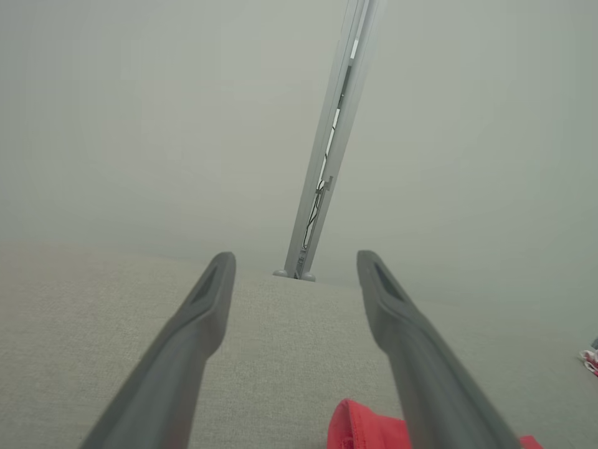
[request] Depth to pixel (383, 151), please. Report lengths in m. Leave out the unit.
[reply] 0.706
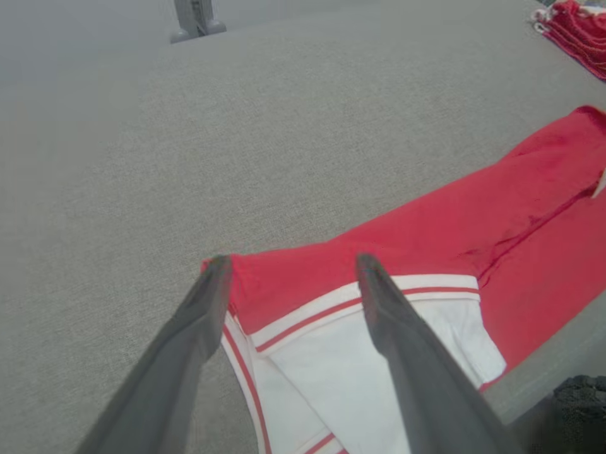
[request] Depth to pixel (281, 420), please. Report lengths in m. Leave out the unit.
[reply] 0.186
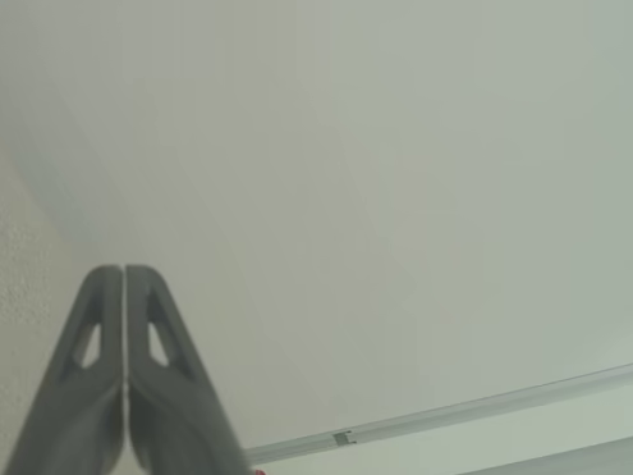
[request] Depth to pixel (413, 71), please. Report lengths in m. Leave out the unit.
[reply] 0.742
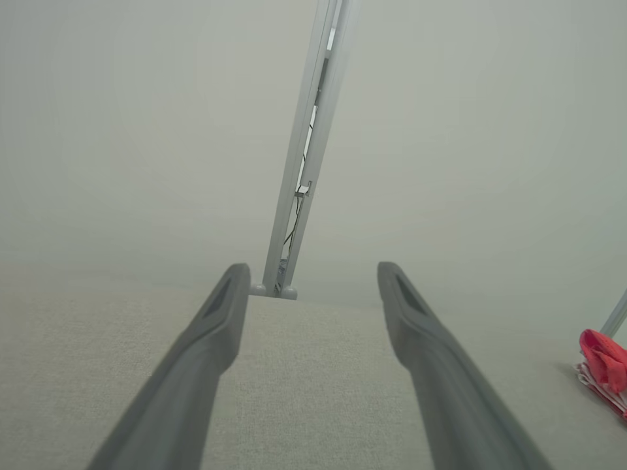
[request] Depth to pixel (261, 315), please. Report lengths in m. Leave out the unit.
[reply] 0.411
